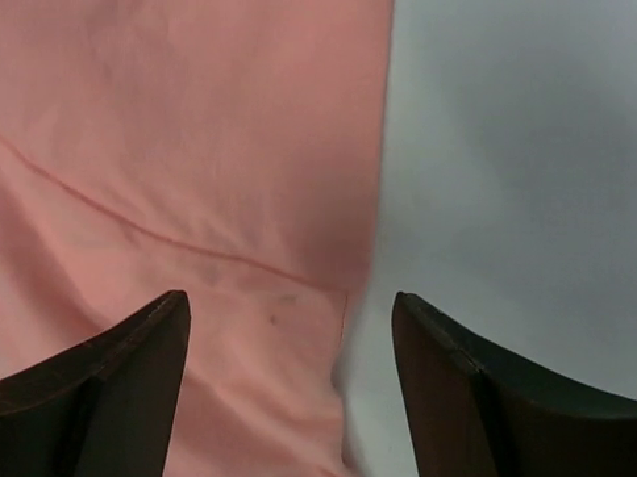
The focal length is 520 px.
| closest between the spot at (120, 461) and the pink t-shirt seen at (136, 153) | the spot at (120, 461) |
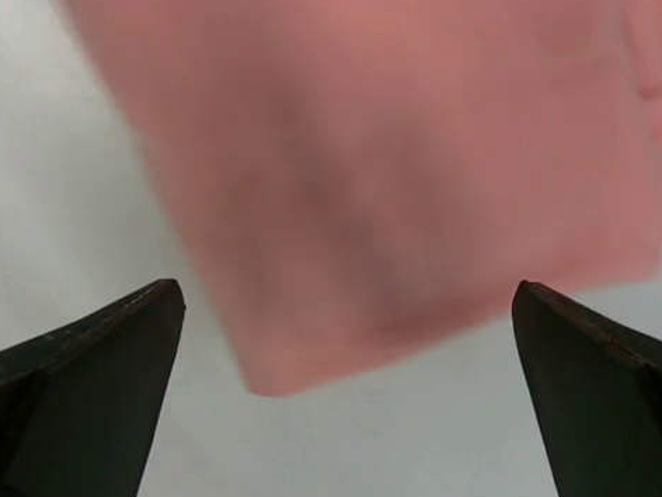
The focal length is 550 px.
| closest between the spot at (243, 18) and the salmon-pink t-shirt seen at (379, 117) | the spot at (243, 18) |
